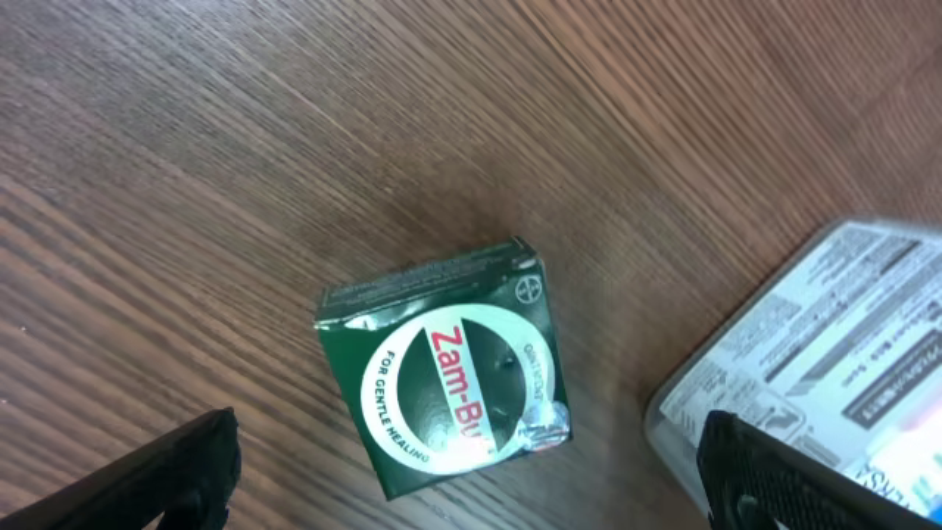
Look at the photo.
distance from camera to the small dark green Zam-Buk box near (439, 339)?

Depth: 127 millimetres.

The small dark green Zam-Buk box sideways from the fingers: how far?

8 millimetres to the left or so.

